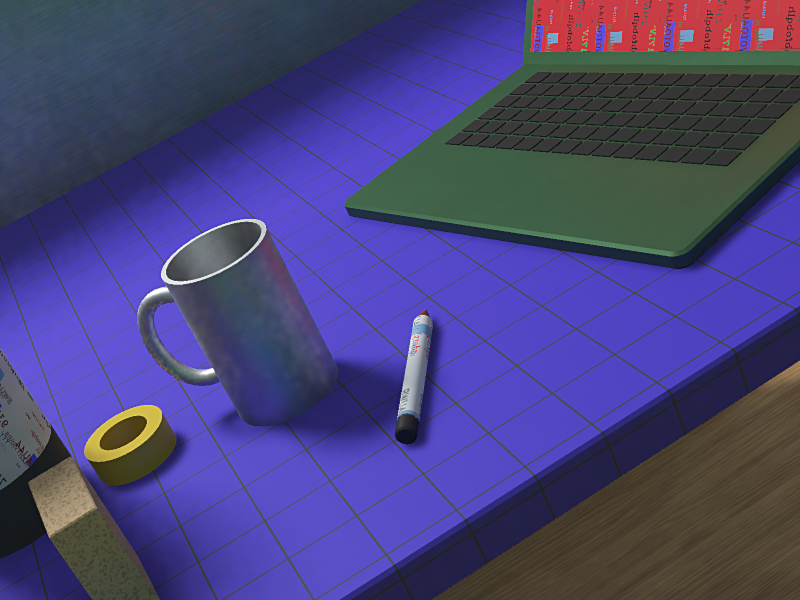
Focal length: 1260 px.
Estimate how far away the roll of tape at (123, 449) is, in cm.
73.9
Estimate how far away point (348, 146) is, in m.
1.080
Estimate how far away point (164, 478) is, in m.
0.741
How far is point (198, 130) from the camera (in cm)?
128.5
